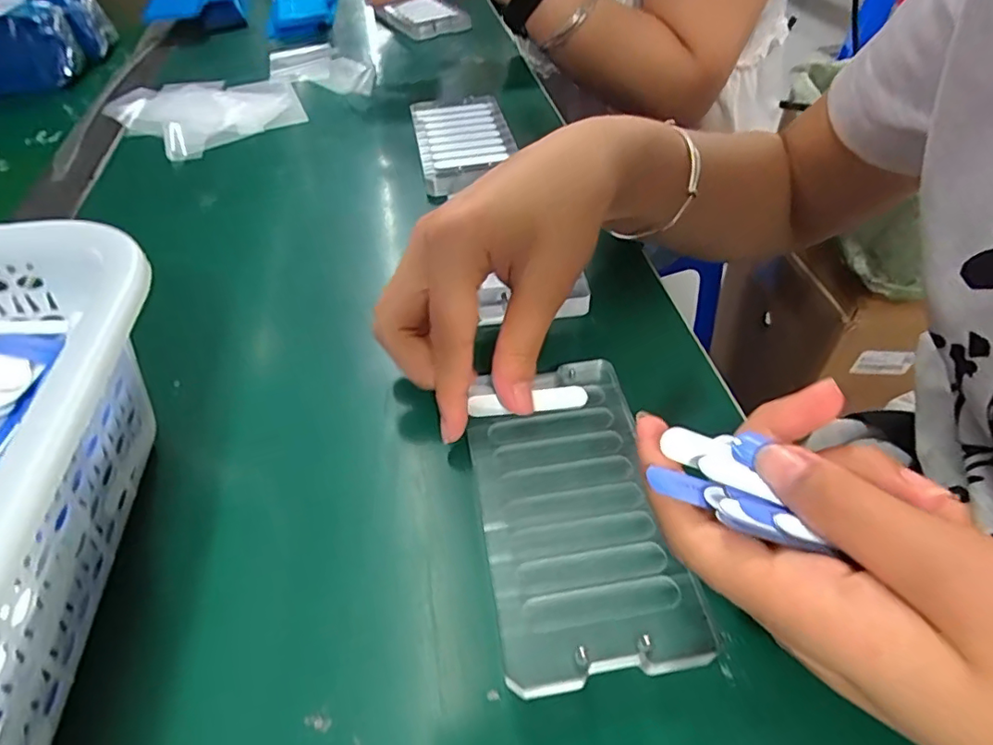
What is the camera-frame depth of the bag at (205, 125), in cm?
46.9
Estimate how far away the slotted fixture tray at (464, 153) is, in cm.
40.6
